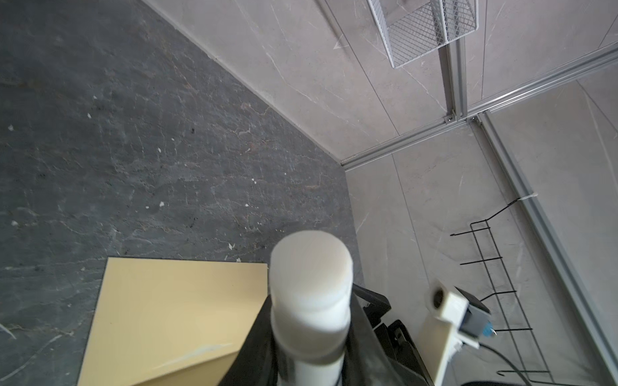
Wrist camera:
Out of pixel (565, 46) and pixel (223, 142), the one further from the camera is pixel (565, 46).
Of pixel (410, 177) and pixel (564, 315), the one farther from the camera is pixel (410, 177).
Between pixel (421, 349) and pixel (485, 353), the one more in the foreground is pixel (421, 349).
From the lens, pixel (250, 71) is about 494 millimetres away.
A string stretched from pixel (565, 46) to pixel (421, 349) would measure 777 millimetres.
